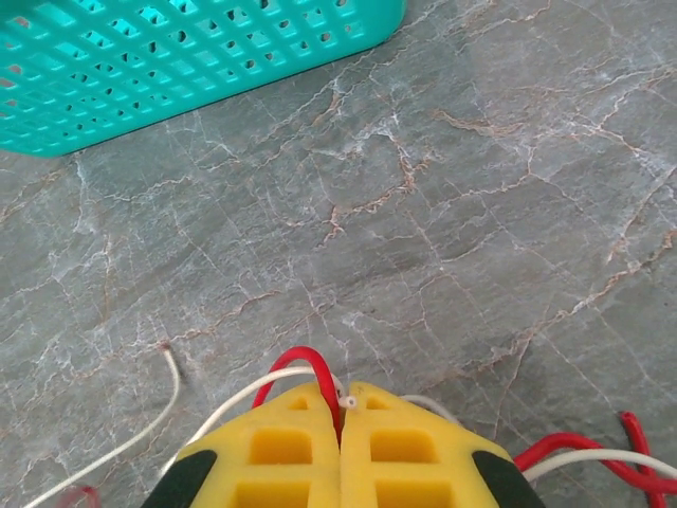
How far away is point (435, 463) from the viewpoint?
64 millimetres

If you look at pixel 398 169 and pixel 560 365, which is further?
pixel 398 169

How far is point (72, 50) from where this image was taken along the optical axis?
0.432ft

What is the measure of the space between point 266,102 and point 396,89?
57 millimetres

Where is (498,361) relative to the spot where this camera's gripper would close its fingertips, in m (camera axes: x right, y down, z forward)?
(0.046, -0.002, 0.030)

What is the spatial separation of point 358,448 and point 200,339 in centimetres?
10.9

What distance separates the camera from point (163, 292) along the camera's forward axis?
16.9 centimetres

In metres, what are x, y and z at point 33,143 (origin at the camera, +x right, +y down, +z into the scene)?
(-0.141, -0.049, 0.186)

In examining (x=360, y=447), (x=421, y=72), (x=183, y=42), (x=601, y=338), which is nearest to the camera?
(x=360, y=447)

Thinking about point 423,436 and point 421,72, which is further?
point 421,72

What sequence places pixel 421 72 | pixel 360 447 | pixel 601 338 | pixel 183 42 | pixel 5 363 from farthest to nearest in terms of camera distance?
pixel 5 363 > pixel 421 72 > pixel 183 42 > pixel 601 338 > pixel 360 447

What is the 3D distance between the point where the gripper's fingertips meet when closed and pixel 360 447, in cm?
2.8

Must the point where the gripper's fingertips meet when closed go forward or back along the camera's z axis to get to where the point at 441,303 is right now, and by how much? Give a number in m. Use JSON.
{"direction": "forward", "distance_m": 0.039}

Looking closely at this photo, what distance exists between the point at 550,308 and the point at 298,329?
0.081 meters

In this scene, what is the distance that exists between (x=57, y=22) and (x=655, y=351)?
190 mm

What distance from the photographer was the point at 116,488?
0.152m

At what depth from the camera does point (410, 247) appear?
141 mm

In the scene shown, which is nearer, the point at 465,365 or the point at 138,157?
the point at 465,365

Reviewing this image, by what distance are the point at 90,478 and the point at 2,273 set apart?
4.52 inches

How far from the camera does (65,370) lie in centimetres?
17.4

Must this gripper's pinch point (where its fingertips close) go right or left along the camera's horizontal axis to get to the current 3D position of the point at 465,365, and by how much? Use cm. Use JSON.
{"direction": "right", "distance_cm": 3.7}

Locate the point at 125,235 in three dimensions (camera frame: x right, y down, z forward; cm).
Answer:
(-9.7, -0.7, 18.4)

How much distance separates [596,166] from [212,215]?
0.141 m

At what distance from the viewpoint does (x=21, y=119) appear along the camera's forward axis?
0.537 ft

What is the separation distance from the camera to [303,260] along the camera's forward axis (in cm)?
15.2

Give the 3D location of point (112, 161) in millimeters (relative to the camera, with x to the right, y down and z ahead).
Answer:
(-112, -43, 199)

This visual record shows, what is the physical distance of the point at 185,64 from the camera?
149 mm
